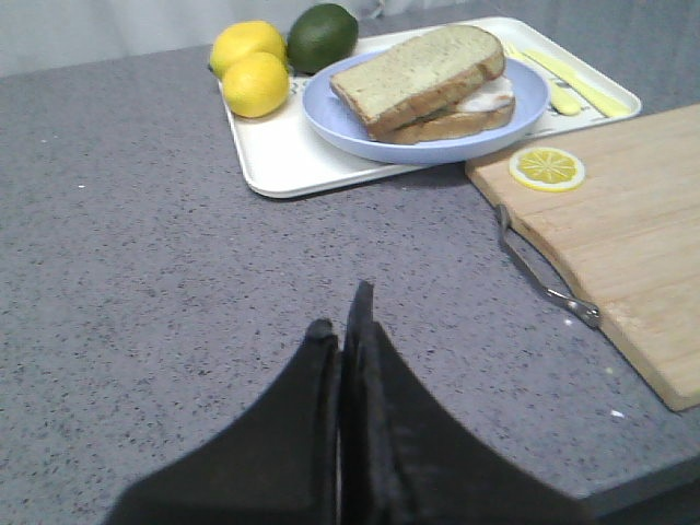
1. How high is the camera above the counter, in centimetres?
26.6
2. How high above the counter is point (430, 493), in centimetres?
20.5
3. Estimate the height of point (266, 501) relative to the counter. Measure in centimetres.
20.9
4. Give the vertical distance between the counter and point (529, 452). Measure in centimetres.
0.0
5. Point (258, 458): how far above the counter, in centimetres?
20.2
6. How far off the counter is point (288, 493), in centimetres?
20.7
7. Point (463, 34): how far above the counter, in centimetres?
7.6
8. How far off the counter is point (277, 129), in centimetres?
0.0
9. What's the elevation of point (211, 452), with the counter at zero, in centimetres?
20.1
